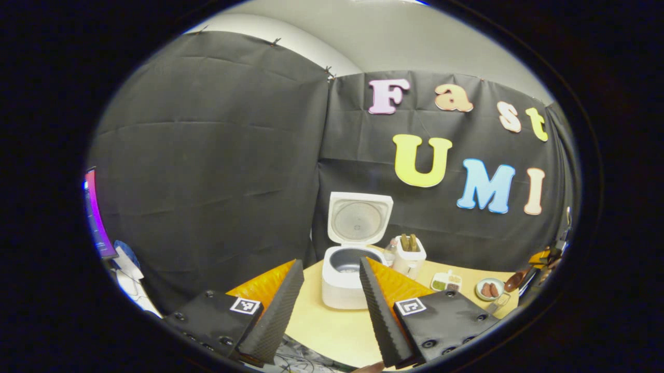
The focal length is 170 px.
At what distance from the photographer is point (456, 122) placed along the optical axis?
2.285 feet

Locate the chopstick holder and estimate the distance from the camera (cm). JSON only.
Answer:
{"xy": [408, 256], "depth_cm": 61.1}

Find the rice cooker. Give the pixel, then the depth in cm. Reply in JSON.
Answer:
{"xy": [344, 269], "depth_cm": 68.1}

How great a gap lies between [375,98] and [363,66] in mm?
2607

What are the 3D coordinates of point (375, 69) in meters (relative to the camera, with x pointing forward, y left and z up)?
(2.453, -0.896, 2.830)

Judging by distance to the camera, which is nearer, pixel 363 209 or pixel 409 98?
pixel 363 209

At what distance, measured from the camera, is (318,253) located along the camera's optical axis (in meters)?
1.32

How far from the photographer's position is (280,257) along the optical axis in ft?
3.48

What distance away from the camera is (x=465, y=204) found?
725 mm

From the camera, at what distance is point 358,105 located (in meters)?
1.07

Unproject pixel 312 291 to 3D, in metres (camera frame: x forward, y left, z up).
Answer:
(0.565, 0.080, -0.481)

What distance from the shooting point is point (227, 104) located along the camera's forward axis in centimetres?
60.6

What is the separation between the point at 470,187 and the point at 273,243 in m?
1.28

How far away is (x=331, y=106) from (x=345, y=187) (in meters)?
0.76

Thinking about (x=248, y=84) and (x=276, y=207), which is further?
(x=276, y=207)

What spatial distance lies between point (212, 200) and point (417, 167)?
1.14 m

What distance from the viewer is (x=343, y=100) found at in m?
1.13

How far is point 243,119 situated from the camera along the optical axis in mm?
707

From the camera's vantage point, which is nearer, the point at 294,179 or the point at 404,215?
the point at 404,215
